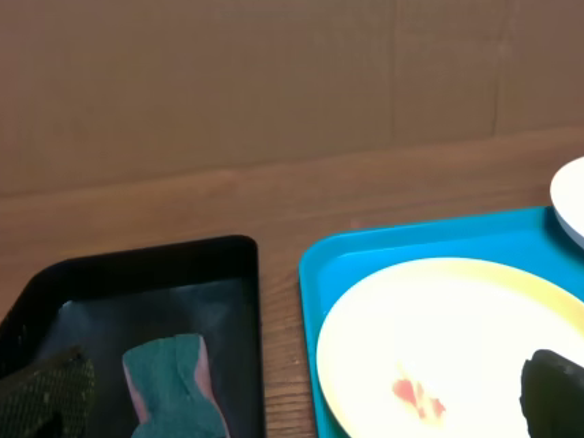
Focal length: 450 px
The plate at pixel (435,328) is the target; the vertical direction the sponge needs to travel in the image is up.
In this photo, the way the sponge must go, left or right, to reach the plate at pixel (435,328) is right.
